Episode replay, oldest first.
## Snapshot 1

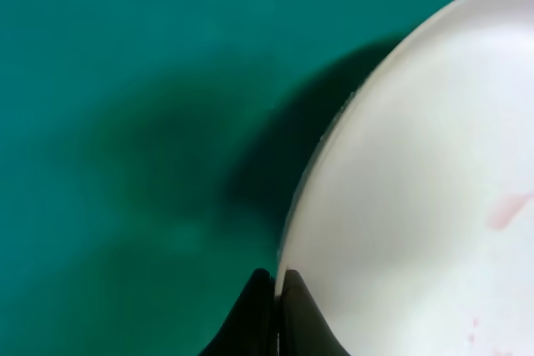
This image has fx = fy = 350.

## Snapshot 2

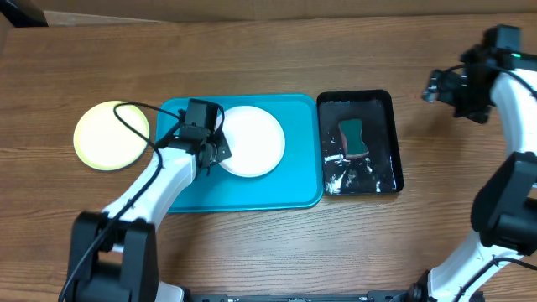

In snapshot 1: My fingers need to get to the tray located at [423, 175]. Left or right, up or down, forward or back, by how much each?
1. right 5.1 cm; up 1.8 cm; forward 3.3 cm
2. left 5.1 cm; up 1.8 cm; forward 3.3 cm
1
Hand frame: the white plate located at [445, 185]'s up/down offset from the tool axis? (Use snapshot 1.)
Up 1.3 cm
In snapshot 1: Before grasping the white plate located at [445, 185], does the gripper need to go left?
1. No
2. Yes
1
